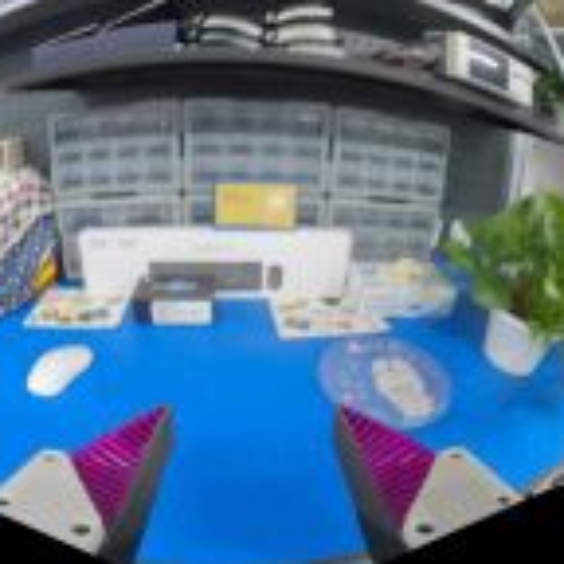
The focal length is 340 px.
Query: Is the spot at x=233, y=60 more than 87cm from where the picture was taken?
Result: nope
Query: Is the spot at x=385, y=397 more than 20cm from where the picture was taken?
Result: yep
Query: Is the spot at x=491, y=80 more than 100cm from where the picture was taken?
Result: nope
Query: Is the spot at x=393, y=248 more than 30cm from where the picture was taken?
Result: yep
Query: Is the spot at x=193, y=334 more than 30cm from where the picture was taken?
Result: yep
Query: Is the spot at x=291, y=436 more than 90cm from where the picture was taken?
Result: nope
